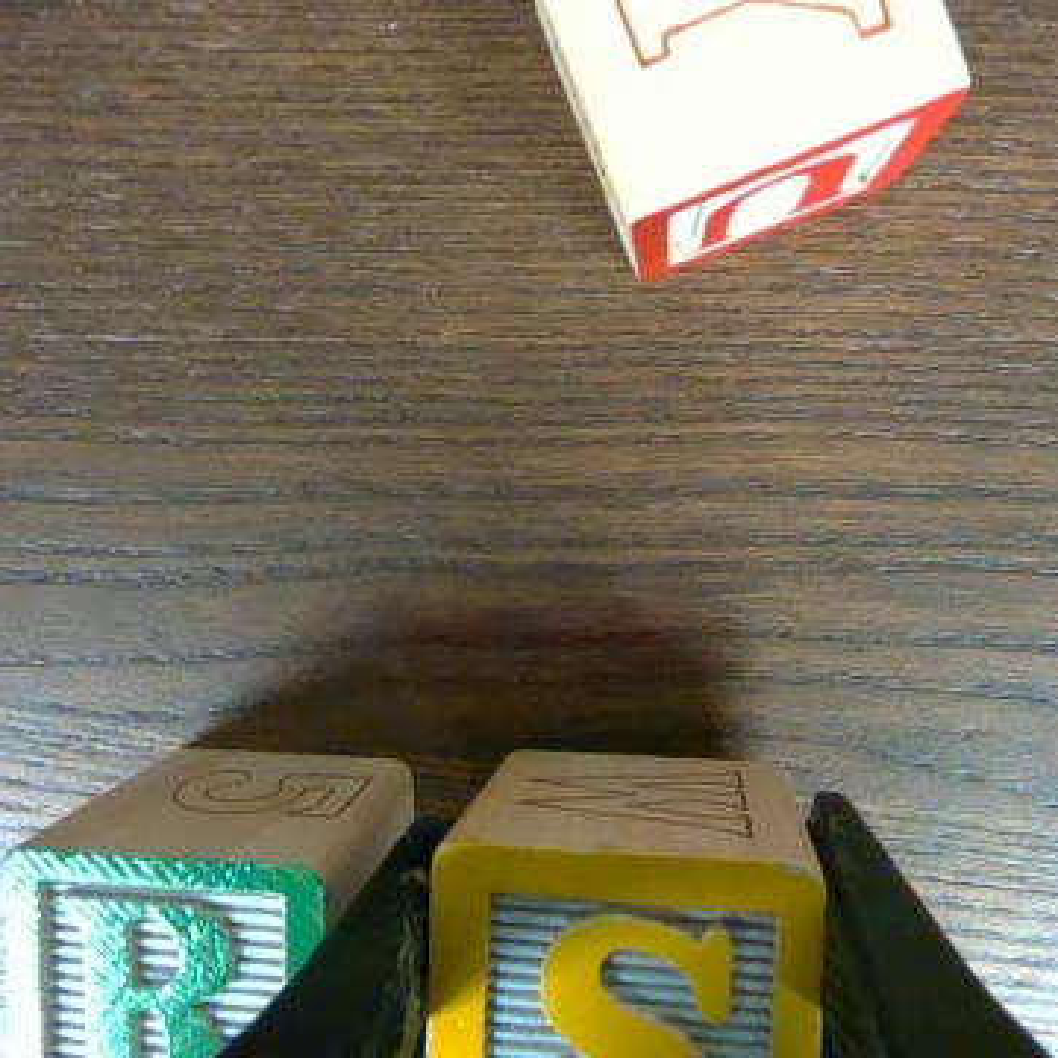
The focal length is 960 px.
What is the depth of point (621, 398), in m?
0.113
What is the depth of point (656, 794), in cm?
9.5
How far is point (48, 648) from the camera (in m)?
0.119
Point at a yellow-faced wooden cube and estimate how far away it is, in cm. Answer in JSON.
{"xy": [624, 865], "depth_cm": 7.7}
